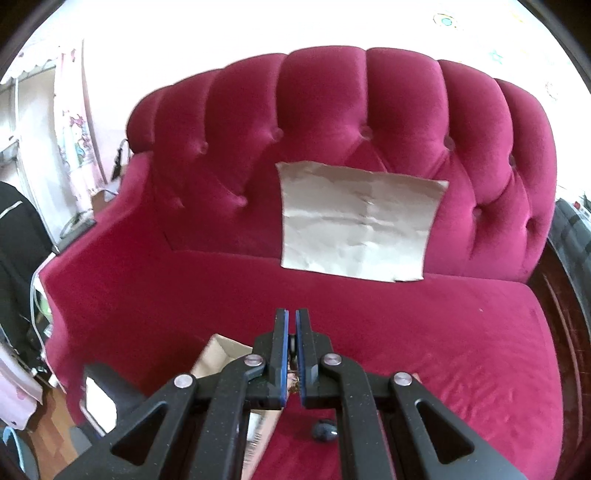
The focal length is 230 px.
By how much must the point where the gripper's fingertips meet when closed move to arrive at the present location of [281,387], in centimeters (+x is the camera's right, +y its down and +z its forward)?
(-0.5, 0.8, -6.2)

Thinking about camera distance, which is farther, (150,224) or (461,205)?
(150,224)

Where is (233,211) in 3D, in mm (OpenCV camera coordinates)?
(-139, -108, 524)

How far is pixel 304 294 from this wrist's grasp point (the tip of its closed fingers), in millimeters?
315

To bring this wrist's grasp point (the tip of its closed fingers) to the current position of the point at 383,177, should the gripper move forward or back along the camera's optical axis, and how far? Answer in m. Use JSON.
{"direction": "forward", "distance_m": 0.208}

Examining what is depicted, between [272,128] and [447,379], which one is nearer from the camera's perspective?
[447,379]

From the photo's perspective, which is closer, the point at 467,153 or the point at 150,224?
the point at 467,153

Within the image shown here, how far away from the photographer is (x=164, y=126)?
1.590ft

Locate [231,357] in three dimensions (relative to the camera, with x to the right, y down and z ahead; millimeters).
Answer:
(-101, 167, 342)

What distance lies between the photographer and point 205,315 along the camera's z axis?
42.0 cm

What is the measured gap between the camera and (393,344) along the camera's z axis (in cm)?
33.1

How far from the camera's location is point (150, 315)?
42.4 cm

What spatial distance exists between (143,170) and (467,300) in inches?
34.83

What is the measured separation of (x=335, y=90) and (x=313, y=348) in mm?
468

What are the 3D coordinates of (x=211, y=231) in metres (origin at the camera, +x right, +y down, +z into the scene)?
(-0.211, -0.064, 0.567)

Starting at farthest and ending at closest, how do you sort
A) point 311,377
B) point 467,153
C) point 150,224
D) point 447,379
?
1. point 150,224
2. point 467,153
3. point 447,379
4. point 311,377

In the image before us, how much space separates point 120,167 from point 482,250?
104.4 centimetres

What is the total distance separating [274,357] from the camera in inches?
3.11

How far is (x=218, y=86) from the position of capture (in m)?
0.42

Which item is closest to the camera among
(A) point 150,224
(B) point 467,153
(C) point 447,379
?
(C) point 447,379

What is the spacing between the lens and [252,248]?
55.2 cm

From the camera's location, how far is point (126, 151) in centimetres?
53.2

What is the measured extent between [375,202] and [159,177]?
0.57 m

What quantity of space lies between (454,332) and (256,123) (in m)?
0.57

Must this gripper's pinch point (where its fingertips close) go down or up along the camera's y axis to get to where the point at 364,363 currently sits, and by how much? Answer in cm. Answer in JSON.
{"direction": "down", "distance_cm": 13.1}

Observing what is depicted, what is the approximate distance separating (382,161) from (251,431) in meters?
0.49

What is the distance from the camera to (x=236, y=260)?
0.54 m
